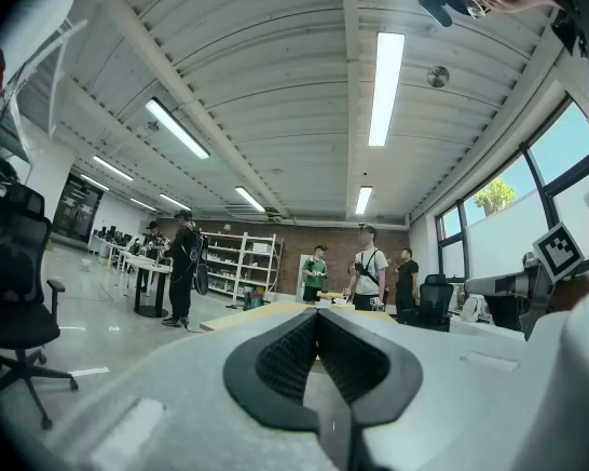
From the camera's point of view, is point (371, 162) more than 13ft away? True or false?

False.

Where along the depth axis is point (315, 220), counting from the camera?

15.3ft.

How far apart, point to point, are point (317, 128) and point (370, 209)?

9.1ft.

